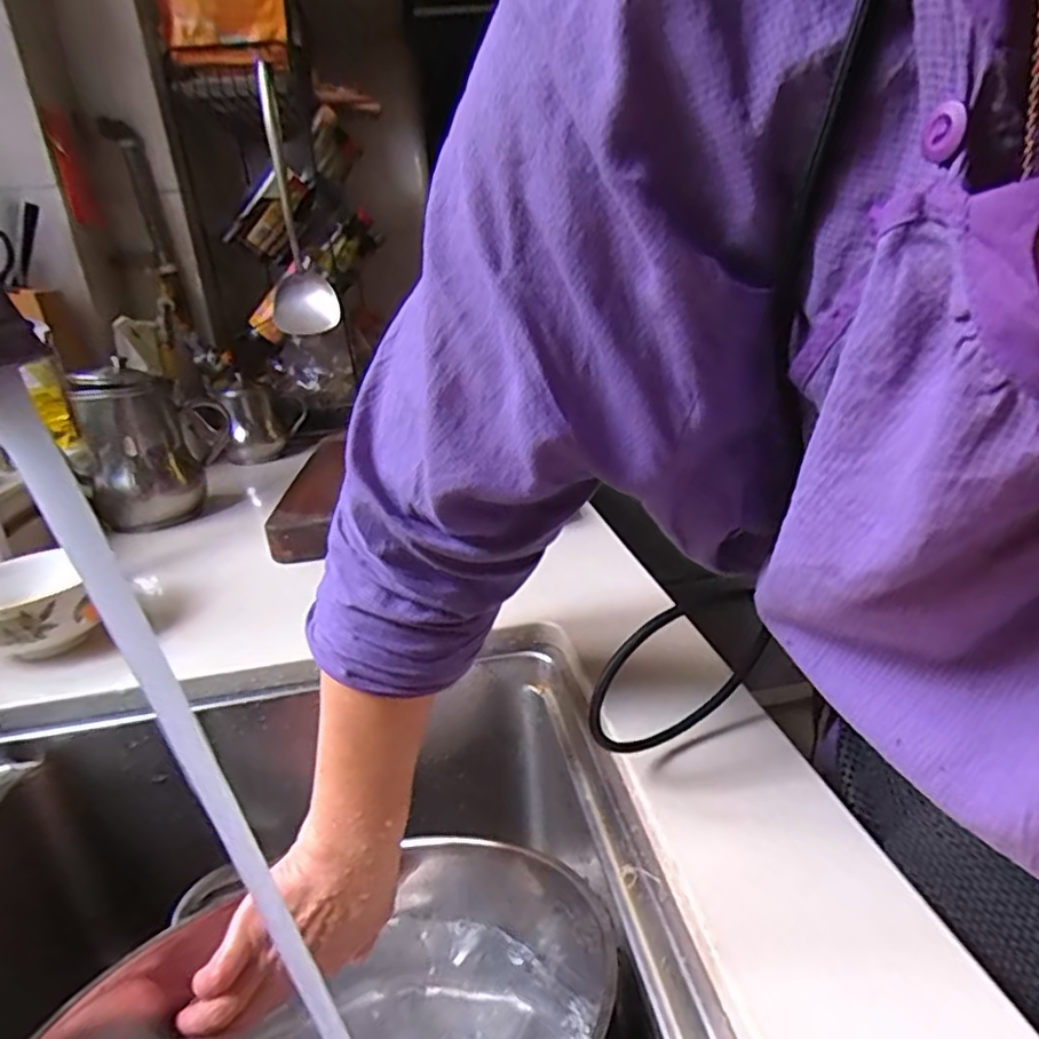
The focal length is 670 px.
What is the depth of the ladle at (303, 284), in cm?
96.0
